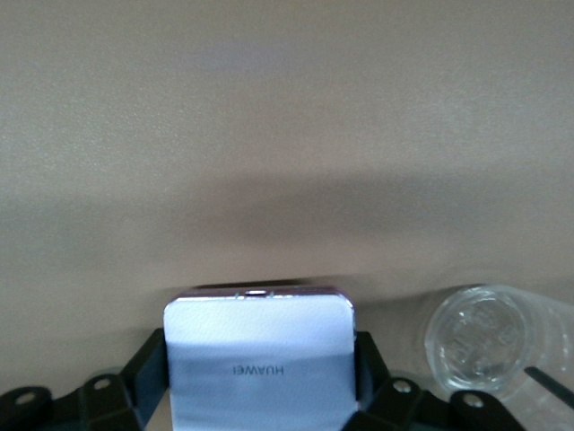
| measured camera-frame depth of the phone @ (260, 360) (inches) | 5.4 |
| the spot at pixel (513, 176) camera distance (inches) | 6.4 |
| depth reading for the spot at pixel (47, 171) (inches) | 5.6 |
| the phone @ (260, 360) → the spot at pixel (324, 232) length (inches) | 2.4 |
